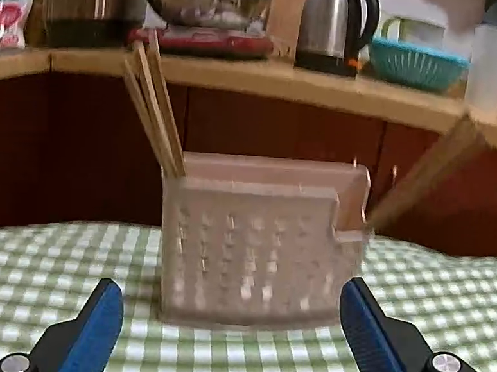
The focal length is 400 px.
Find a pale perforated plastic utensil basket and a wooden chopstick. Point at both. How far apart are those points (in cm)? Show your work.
Pale perforated plastic utensil basket: pixel (262, 239), depth ≈ 31.3 cm
Wooden chopstick: pixel (462, 141), depth ≈ 26.8 cm
Gap in the image plane ≈ 17.2 cm
Depth gap = 31.3 - 26.8 = 4.5 cm
Total distance = √(gap in the image plane² + depth gap²) = √(17.2² + 4.5²) = 17.8 cm
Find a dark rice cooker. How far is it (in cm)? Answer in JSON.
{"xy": [91, 2], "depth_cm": 87.4}
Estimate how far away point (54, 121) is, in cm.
85.9
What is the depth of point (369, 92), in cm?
65.6
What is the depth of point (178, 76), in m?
0.722
